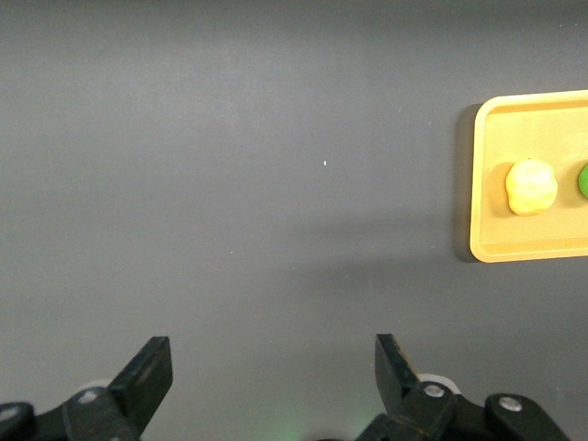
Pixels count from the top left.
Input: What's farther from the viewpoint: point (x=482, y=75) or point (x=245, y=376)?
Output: Point (x=245, y=376)
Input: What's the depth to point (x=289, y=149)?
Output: Roughly 57.5cm
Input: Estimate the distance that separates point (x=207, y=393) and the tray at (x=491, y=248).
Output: Roughly 58.9cm
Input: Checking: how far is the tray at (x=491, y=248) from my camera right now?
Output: Roughly 60.8cm
